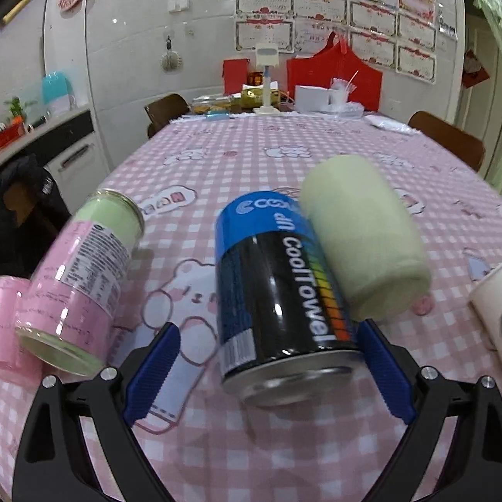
Question: With pixel x growing to the right, is the x of the pale green roll minus the x of the pink-labelled can near (80, 278) negative or positive?
Answer: positive

Question: Seen from the camera, does reaching the black-and-blue can near (281, 293) from its right put the hand between the pink-labelled can near (80, 278) and the black-and-blue can near (281, 293)?
Answer: no

Question: Scanning the picture right to left like Arabic text, which would you reach first, the black-and-blue can near (281, 293) or the pale green roll?
Answer: the pale green roll

